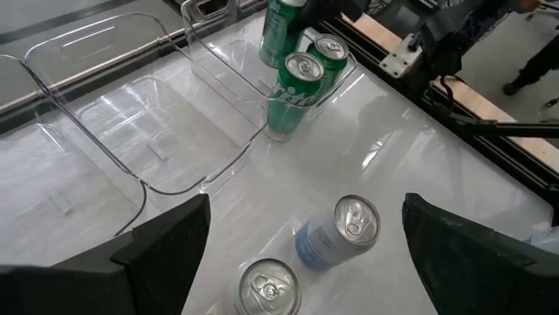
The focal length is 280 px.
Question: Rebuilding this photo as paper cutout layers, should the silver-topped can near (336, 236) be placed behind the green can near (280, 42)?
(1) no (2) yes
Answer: 1

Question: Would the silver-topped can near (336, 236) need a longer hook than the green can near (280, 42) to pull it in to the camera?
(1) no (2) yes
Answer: 1

